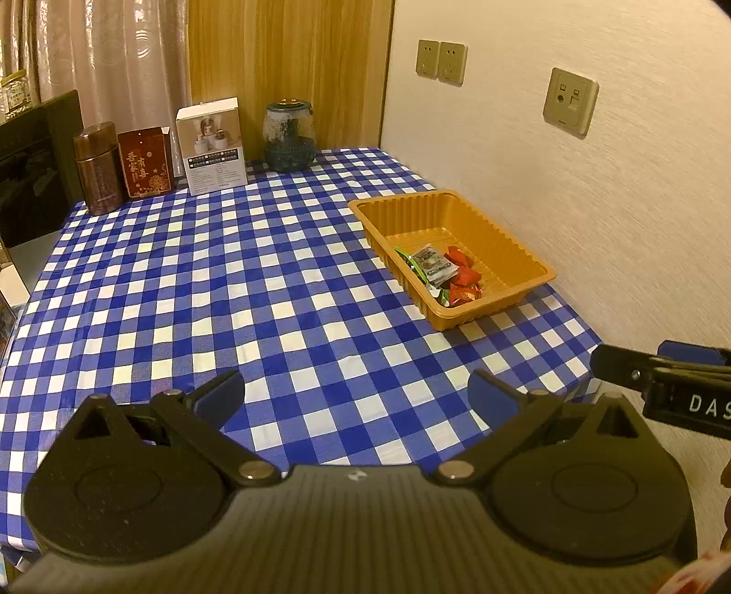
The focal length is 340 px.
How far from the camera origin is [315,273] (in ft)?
1.614

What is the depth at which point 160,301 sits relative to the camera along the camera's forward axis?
0.428 meters

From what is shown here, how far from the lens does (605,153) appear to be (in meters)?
0.344

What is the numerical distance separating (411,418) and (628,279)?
34.9cm

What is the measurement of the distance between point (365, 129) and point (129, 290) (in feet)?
2.387

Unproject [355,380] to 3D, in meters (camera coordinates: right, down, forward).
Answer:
(0.000, 0.099, 0.358)

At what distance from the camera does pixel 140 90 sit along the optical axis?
1131mm

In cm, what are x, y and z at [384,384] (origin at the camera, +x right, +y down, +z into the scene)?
(3.0, 10.2, 35.6)

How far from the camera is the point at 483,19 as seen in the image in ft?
1.466

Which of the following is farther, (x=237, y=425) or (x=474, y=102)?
(x=474, y=102)

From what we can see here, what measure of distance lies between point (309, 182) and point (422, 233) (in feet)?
0.952

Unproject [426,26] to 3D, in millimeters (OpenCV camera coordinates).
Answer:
(158, -588, 588)

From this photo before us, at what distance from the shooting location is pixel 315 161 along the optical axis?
811mm

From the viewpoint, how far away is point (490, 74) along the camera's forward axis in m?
0.488

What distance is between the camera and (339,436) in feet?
1.008

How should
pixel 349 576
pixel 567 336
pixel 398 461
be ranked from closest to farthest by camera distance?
pixel 349 576
pixel 398 461
pixel 567 336

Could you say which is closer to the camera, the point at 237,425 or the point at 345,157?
the point at 237,425

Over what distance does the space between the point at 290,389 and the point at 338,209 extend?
393mm

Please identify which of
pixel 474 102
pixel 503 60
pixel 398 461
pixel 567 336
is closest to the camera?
pixel 398 461

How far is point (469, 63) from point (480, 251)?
36.9 cm

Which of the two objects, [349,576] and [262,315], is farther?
[262,315]

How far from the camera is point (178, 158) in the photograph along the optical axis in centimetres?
69.8

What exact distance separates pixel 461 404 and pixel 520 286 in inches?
6.57
